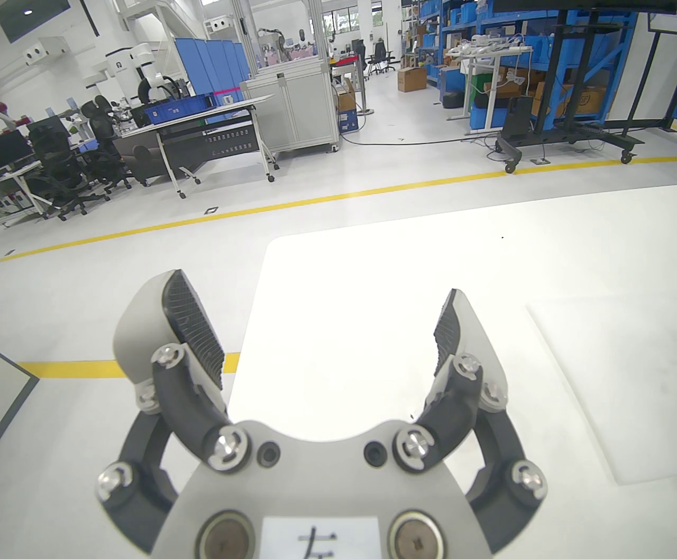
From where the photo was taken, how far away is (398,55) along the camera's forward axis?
19.052ft

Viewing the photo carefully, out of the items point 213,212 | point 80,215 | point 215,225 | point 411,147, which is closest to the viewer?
point 215,225

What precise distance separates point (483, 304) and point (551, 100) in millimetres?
2924

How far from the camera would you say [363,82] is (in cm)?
420.9

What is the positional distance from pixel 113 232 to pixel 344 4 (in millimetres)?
6572

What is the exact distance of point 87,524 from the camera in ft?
2.571

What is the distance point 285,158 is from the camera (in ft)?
10.391

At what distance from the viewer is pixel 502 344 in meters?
0.288

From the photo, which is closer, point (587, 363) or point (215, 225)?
point (587, 363)

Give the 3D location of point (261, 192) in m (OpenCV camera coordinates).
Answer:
(-0.680, -0.875, 2.539)

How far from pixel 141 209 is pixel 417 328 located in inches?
138.25

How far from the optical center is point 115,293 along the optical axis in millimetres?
1749

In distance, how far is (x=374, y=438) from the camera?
0.062 m

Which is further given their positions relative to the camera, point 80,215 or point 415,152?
point 80,215

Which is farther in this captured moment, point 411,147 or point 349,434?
point 411,147

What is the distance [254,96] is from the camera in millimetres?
2685

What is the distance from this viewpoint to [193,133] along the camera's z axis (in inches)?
100.82

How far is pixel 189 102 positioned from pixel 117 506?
316.9 cm

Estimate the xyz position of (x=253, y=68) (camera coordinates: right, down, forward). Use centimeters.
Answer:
(-80.8, -225.9, 259.9)

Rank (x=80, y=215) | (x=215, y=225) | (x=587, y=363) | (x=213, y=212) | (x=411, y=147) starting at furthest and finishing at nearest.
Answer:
(x=80, y=215) > (x=411, y=147) > (x=213, y=212) > (x=215, y=225) > (x=587, y=363)

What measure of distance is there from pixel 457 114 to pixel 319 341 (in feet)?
13.587

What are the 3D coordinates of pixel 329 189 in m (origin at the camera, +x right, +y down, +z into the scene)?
(0.004, -0.833, 2.340)

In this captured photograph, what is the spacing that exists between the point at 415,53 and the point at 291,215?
18.360 feet
